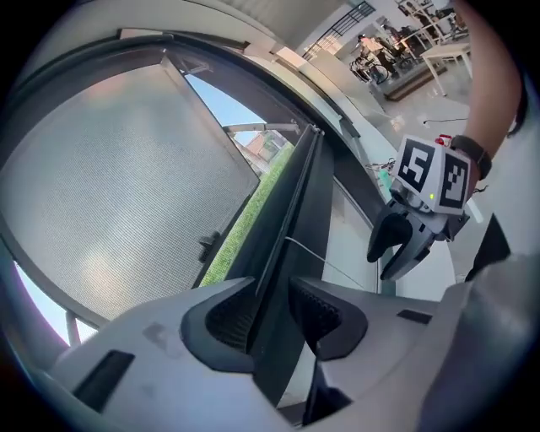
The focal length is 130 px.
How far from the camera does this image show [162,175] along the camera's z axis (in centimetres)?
32.0

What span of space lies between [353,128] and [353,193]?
1.84 m

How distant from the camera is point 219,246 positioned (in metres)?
0.43

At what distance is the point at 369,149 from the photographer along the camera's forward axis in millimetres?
1355

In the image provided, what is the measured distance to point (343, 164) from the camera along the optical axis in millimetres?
439

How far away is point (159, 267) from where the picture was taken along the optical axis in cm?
28.6

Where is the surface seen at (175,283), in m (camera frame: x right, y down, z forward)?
(-0.301, 0.214, 0.311)

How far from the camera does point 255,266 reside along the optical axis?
0.361ft

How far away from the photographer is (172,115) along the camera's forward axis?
32.6 centimetres

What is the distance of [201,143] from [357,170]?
24.76 inches

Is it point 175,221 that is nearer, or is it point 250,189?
point 175,221

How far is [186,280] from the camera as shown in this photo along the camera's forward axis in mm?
336

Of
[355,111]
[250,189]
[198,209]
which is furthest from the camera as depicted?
[355,111]

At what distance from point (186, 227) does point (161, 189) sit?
0.14m

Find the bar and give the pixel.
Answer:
[304,212]

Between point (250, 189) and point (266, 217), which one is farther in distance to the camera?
point (250, 189)

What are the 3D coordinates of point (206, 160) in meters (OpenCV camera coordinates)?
(-0.260, -0.214, 0.443)

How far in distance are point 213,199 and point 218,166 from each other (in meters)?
0.14
